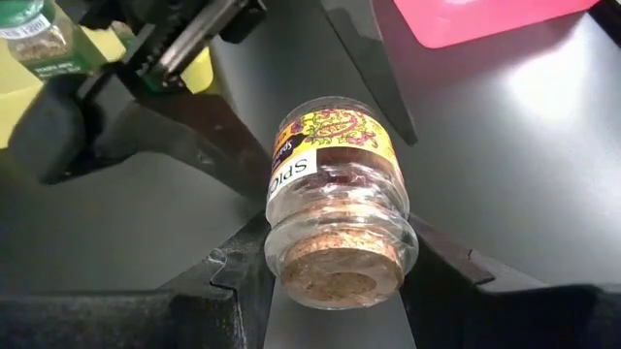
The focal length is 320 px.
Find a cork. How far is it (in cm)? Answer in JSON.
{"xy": [335, 269], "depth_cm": 7.5}
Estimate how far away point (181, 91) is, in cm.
13.1
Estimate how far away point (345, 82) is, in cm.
33.5
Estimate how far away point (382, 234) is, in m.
0.072
